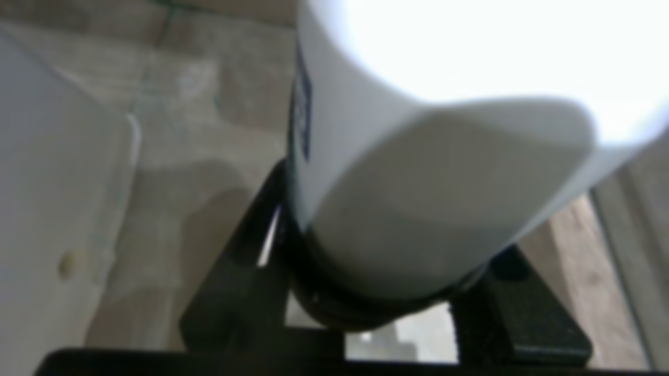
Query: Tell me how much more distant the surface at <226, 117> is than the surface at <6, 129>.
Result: 15.2 cm
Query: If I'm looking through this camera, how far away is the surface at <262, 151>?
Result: 30.1 cm
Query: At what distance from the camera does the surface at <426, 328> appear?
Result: 25.5 cm
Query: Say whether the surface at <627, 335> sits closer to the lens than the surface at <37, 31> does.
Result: yes
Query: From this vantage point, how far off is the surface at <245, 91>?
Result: 32.5 cm
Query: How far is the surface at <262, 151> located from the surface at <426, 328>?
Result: 20.0 cm
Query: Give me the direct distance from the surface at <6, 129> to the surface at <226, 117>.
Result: 16.6 cm
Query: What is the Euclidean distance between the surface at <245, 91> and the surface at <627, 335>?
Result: 36.9 cm
